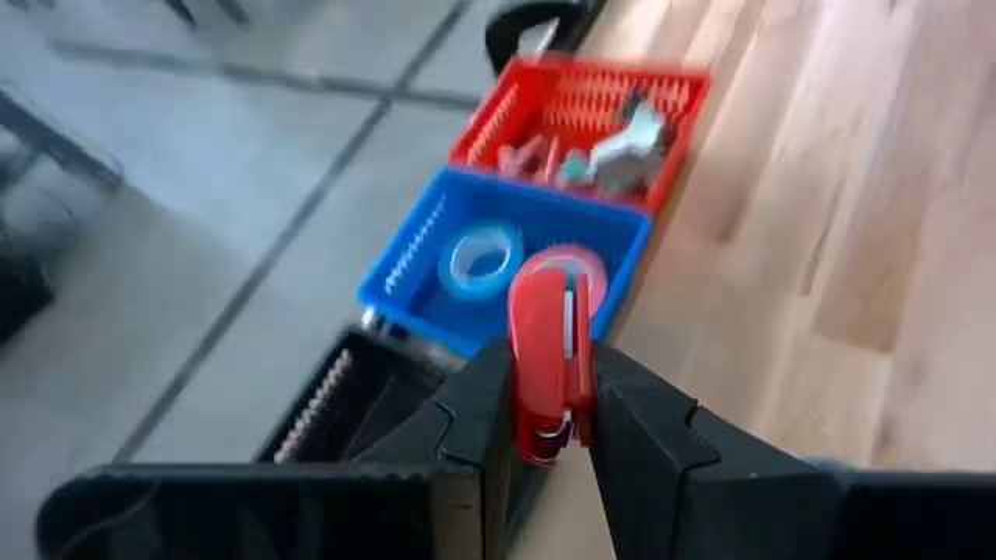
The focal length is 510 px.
Let's figure out how wide the blue roll at (486, 243) is.
About 59 mm.

